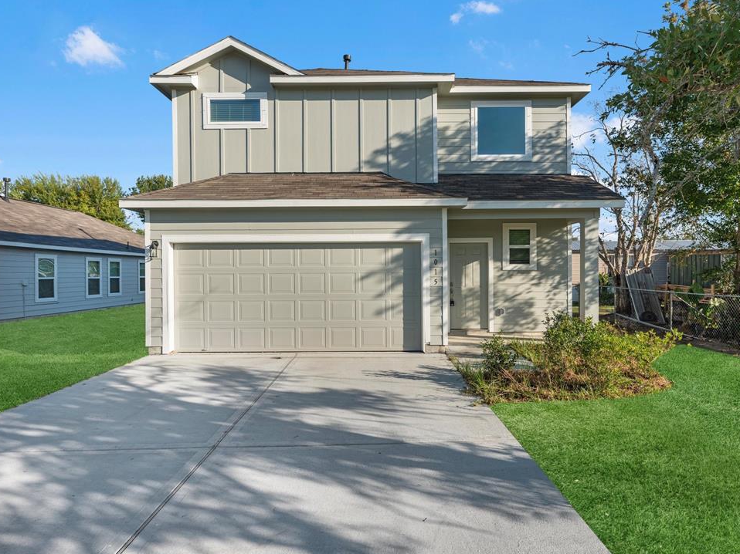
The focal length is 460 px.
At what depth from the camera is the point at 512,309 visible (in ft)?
37.4

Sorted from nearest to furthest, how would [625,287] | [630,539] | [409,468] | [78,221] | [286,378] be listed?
[630,539], [409,468], [286,378], [625,287], [78,221]

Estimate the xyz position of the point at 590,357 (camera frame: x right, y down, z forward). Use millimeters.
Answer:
(2952, 1078, 6195)

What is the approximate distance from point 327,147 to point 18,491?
8.30m

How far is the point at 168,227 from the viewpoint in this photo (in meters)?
9.01

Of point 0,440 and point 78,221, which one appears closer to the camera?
point 0,440

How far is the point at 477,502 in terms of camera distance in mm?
3363

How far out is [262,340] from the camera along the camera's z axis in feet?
30.1

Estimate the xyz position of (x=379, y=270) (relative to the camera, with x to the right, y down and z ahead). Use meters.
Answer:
(0.19, -0.13, 9.11)

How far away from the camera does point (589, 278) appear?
10.3 metres

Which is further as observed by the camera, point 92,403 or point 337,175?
point 337,175

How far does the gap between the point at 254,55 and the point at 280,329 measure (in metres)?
6.01

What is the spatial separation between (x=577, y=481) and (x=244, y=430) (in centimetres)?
322

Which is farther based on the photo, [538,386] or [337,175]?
[337,175]

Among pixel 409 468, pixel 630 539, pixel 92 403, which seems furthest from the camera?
pixel 92 403

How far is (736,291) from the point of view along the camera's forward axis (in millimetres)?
10446

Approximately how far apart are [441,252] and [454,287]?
2659 millimetres

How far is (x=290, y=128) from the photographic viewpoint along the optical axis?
1034cm

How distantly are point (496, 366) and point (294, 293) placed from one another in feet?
14.0

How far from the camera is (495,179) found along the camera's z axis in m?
10.8

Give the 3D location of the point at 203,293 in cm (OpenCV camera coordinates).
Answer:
(-327, 32, 915)

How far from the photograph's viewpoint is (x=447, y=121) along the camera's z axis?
1126cm

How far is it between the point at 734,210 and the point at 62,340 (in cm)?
1519
